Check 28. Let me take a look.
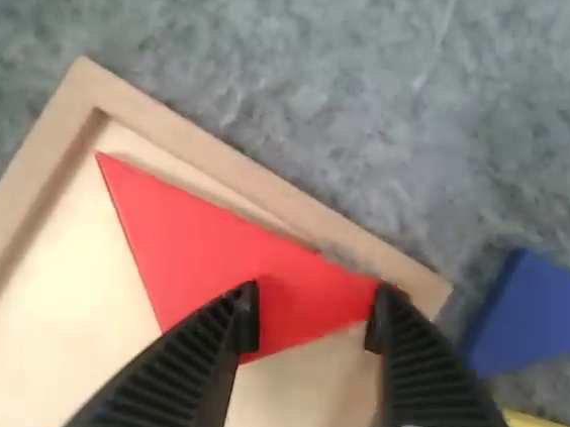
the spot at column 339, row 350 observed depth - 141 mm.
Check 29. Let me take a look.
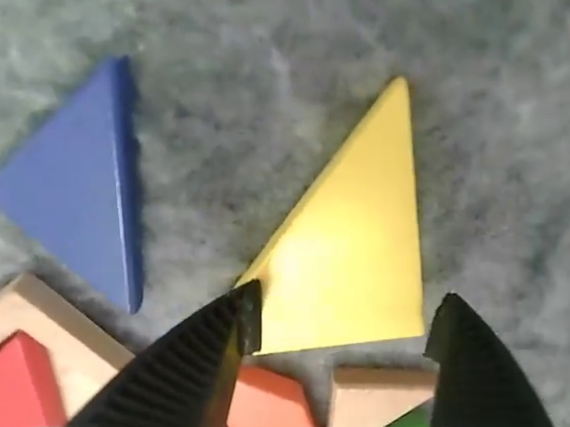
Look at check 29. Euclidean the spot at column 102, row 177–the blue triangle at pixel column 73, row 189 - 8 mm.
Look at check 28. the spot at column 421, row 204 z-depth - 146 mm.
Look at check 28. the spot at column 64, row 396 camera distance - 135 mm.
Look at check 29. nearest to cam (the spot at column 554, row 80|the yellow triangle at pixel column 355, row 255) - The spot at column 554, row 80.
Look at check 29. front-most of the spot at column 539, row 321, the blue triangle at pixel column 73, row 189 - The blue triangle at pixel column 73, row 189.
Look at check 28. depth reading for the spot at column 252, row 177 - 133 mm.
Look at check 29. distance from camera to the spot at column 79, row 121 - 100 mm.
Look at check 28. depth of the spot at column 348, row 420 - 141 mm.
